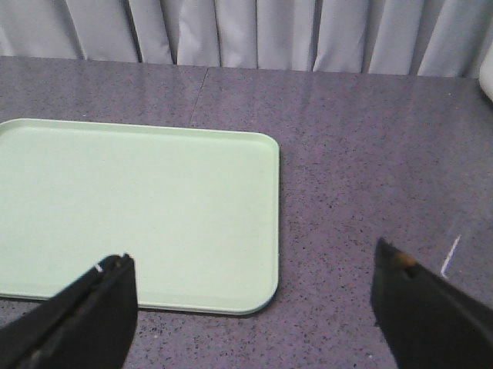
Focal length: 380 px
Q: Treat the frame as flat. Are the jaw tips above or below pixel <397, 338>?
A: above
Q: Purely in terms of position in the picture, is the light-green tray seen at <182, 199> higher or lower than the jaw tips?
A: higher
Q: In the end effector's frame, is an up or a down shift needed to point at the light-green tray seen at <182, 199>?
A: down
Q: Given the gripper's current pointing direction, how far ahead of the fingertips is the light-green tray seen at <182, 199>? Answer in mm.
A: around 285 mm
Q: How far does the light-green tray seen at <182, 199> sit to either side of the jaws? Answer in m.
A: left 0.074 m
